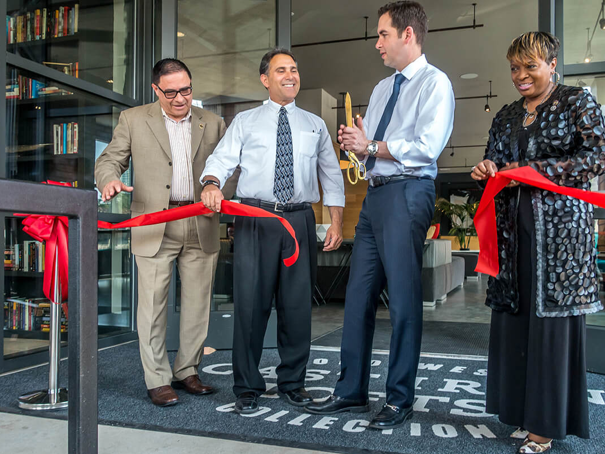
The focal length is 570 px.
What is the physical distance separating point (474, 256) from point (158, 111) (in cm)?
1105

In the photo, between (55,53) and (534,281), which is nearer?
(534,281)

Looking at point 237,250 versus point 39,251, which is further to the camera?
point 39,251

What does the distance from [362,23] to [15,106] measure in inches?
243

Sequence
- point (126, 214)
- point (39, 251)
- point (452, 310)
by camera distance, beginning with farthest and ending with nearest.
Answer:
point (452, 310)
point (126, 214)
point (39, 251)

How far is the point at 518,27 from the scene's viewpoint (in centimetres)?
884

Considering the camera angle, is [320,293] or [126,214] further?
[320,293]

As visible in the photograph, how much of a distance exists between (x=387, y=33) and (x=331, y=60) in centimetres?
822

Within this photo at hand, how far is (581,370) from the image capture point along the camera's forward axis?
6.55ft

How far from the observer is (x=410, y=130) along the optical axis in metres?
2.42

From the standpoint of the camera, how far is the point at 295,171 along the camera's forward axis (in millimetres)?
2701

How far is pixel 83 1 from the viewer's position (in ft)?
14.1

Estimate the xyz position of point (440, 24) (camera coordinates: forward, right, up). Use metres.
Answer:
(8.67, 2.11, 3.10)

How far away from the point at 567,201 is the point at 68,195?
1.67m

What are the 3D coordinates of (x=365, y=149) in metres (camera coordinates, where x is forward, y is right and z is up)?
(2.33, 0.26, 0.32)

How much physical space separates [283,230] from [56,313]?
1.25 metres

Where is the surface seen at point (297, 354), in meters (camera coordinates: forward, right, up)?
(2.68, -0.02, -0.60)

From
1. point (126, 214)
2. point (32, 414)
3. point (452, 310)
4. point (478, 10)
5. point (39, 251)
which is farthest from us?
point (478, 10)

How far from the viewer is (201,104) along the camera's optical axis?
175 inches

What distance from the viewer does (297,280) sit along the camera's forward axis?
268 centimetres

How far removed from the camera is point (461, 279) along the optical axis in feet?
32.9

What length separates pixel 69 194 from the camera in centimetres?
101

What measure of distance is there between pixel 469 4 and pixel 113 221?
6035 millimetres
